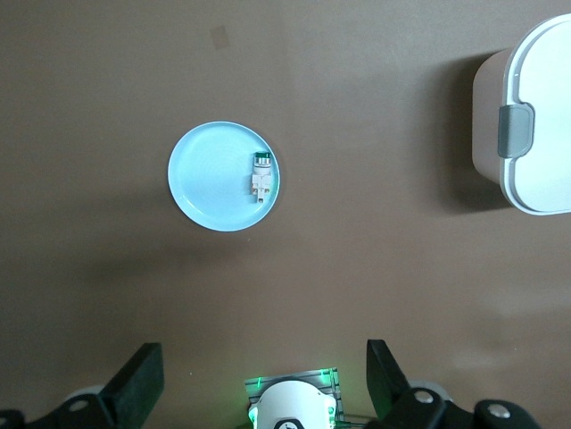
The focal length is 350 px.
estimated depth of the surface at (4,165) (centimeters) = 57.9
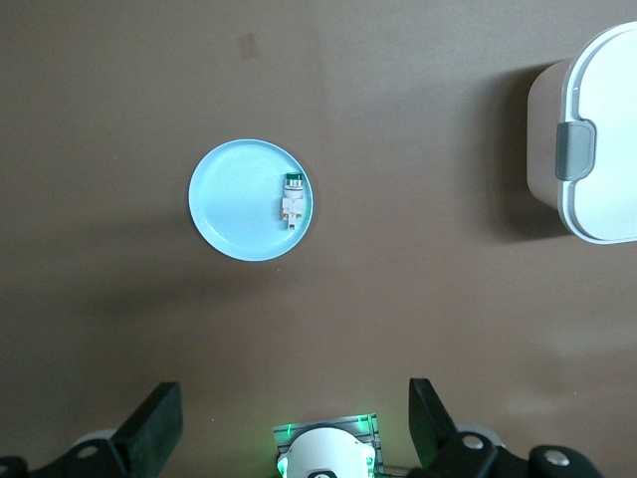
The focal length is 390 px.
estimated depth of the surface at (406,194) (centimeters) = 58.9
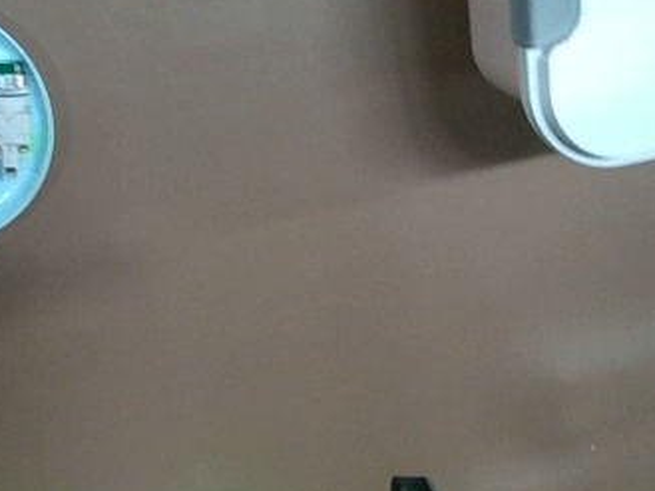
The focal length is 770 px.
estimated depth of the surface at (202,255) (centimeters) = 61.9
